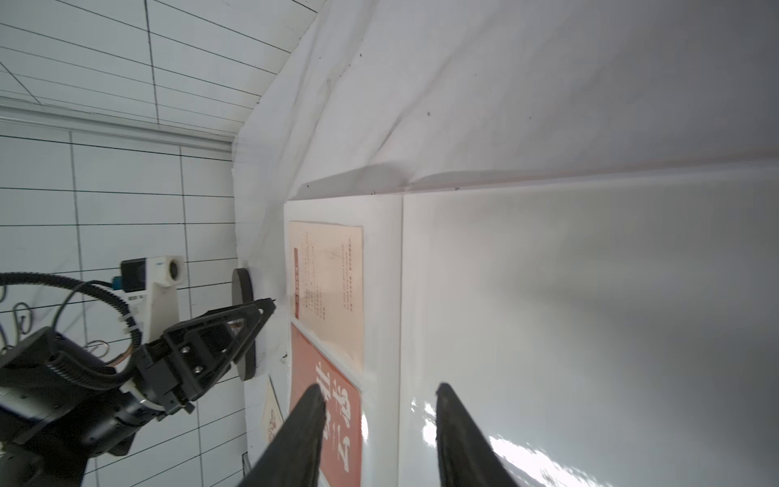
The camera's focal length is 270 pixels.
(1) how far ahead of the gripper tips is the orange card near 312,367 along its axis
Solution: 12.1 centimetres.
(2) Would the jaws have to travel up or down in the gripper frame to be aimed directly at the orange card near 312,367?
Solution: Down.
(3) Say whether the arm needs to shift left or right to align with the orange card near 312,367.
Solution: Left.
